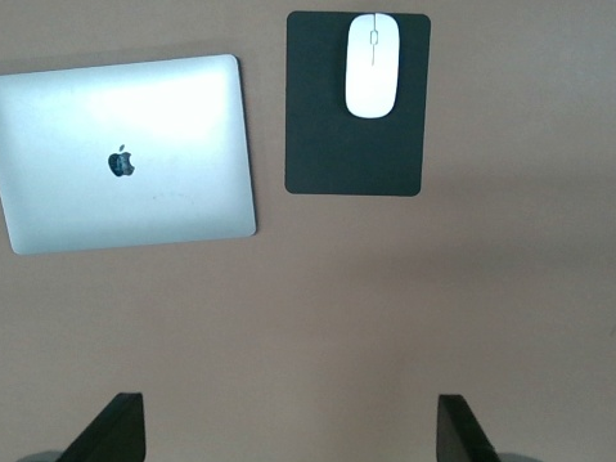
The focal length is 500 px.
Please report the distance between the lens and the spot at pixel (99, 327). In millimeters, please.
653 mm
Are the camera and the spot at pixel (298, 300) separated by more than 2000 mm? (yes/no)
No
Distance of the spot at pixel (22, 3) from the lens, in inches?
22.6 in
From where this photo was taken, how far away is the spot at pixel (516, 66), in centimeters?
57.4 cm
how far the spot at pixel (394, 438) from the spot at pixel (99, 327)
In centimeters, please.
42.1 cm
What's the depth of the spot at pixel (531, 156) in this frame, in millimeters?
594 mm
